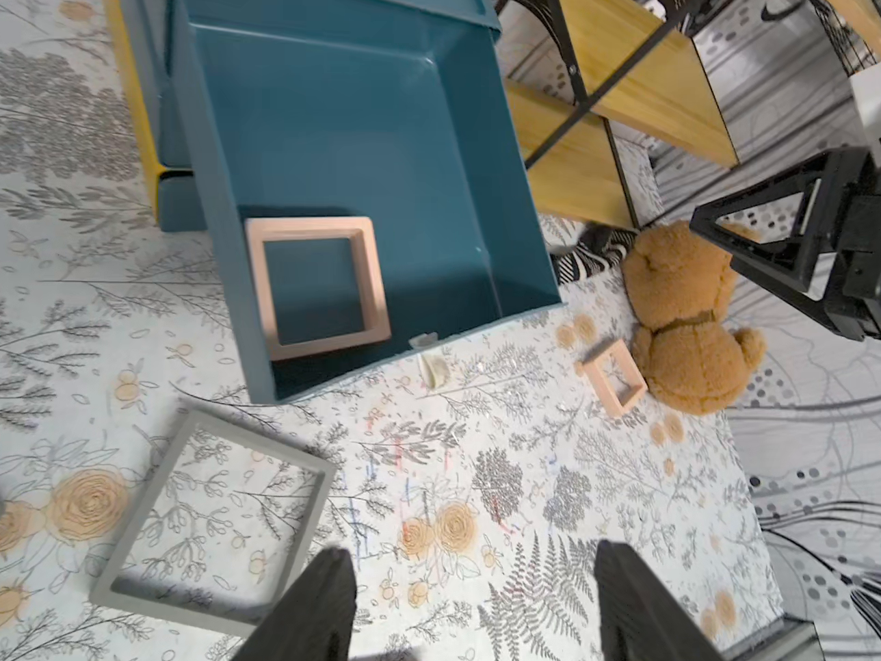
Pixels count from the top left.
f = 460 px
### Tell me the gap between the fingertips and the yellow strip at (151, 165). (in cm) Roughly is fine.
34 centimetres.

